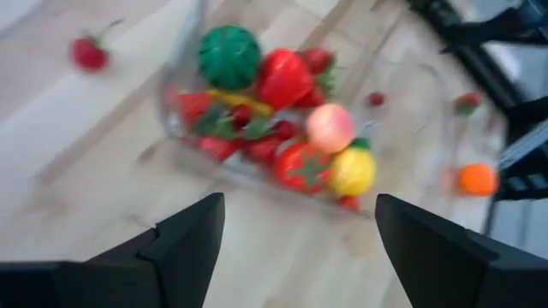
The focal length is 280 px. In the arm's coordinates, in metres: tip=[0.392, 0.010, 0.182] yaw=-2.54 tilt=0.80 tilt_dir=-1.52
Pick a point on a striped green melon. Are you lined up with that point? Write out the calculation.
Striped green melon: at (229, 46)
Going straight down, the gripper lands at: (199, 228)
Offset right in the picture ~ -0.002 m
Offset up in the picture ~ 0.148 m
Picture right, in the arm's axes = (cos(yaw), sin(yaw)) = (cos(-2.54), sin(-2.54)) = (-0.824, -0.566)
Picture up, in the arm's axes = (-sin(yaw), cos(yaw)) = (0.566, -0.824)
Move = offset right * picture right + offset up * picture up = -0.002 * (-0.824, -0.566) + 0.148 * (0.566, -0.824) = (0.085, -0.121) m
Goal = tip + move = (0.392, 0.010) + (0.085, -0.121) = (0.477, -0.111) m
Distance to move = sqrt(0.085**2 + (-0.121)**2) = 0.148 m
Lined up (within 0.02 m)? 0.148 >= 0.02, so no
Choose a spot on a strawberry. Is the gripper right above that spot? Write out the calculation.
Strawberry: at (219, 148)
Going straight down, the gripper lands at: (199, 228)
Offset right in the picture ~ 0.005 m
Offset up in the picture ~ 0.067 m
Picture right, in the arm's axes = (cos(yaw), sin(yaw)) = (cos(-2.54), sin(-2.54)) = (-0.824, -0.566)
Picture up, in the arm's axes = (-sin(yaw), cos(yaw)) = (0.566, -0.824)
Move = offset right * picture right + offset up * picture up = 0.005 * (-0.824, -0.566) + 0.067 * (0.566, -0.824) = (0.034, -0.058) m
Goal = tip + move = (0.392, 0.010) + (0.034, -0.058) = (0.426, -0.048) m
Distance to move = sqrt(0.034**2 + (-0.058)**2) = 0.067 m
Lined up (within 0.02 m)? 0.067 >= 0.02, so no
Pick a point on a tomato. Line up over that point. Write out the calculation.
Tomato: at (301, 168)
Going straight down, the gripper lands at: (199, 228)
Offset right in the picture ~ 0.076 m
Offset up in the picture ~ 0.053 m
Picture right, in the arm's axes = (cos(yaw), sin(yaw)) = (cos(-2.54), sin(-2.54)) = (-0.824, -0.566)
Picture up, in the arm's axes = (-sin(yaw), cos(yaw)) = (0.566, -0.824)
Move = offset right * picture right + offset up * picture up = 0.076 * (-0.824, -0.566) + 0.053 * (0.566, -0.824) = (-0.033, -0.087) m
Goal = tip + move = (0.392, 0.010) + (-0.033, -0.087) = (0.359, -0.077) m
Distance to move = sqrt((-0.033)**2 + (-0.087)**2) = 0.093 m
Already lined up (within 0.02 m)? 0.093 >= 0.02, so no
